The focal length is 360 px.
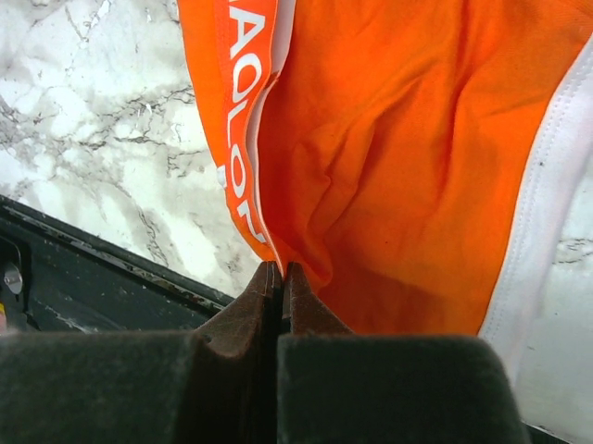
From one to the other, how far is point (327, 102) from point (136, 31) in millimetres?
134

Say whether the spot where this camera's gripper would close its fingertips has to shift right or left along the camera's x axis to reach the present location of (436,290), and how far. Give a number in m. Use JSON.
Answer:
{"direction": "right", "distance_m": 0.066}

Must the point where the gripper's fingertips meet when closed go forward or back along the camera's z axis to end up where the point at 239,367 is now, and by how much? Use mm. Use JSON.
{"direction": "back", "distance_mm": 104}

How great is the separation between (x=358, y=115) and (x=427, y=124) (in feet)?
0.098

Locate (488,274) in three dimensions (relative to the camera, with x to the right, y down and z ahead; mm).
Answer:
(76, 20, 145)

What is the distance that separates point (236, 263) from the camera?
0.208 metres

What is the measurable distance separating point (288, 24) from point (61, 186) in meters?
0.229

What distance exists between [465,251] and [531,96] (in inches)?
2.42

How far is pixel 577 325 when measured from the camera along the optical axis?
134 mm

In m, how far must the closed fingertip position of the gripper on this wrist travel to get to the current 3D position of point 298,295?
0.046

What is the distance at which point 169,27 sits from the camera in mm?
201

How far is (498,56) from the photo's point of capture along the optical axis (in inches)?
5.00

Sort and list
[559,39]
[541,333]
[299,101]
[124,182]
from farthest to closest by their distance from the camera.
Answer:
1. [124,182]
2. [299,101]
3. [541,333]
4. [559,39]

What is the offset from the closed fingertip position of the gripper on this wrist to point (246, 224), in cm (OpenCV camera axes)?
(-1.7, -2.0, 0.4)

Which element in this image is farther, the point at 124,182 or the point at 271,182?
the point at 124,182

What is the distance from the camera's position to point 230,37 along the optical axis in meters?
0.158

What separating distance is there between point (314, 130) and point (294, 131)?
0.033ft

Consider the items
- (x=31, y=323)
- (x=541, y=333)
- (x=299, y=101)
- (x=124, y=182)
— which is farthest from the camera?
(x=31, y=323)

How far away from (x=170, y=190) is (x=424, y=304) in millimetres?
159

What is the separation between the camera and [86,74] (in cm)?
24.2

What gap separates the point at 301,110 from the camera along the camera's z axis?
6.69 inches

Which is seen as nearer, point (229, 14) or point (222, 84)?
point (229, 14)

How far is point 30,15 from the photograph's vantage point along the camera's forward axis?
26.0cm

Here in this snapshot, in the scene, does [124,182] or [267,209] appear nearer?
[267,209]

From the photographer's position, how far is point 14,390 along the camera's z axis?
30 millimetres

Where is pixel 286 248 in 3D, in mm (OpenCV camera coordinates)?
(-6, 11, 166)

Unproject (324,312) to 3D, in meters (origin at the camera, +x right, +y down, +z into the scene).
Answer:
(0.006, 0.022, 0.092)
